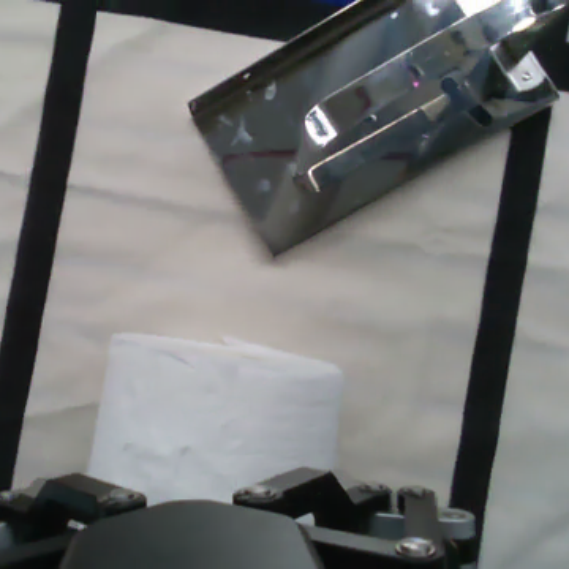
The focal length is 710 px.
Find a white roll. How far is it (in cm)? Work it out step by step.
Position in the image: (217, 411)
Edge pixels: (98, 416), (336, 430)
Span in pixels = √((336 - 98)² + (430 - 416)²) = 238 px
Actual span ≈ 11.0 cm
Depth = focal length × actual span / span in pixels = 710 × 11.0 / 238 = 32.8 cm
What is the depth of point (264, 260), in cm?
41.0
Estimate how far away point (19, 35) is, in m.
0.415
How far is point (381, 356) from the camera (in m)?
0.408
